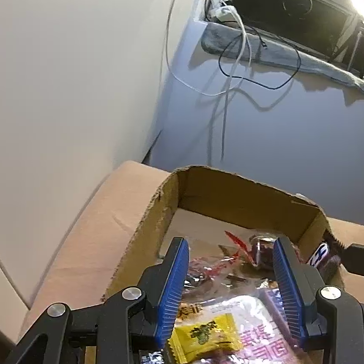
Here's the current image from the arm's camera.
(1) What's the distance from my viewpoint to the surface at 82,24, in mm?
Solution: Around 176 mm
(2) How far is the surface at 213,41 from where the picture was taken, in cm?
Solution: Around 58 cm
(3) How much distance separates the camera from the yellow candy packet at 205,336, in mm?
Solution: Around 147 mm
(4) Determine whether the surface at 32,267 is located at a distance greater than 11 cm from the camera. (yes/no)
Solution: Yes
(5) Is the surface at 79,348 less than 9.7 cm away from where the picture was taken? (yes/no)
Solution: Yes
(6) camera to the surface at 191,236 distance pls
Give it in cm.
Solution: Around 27 cm
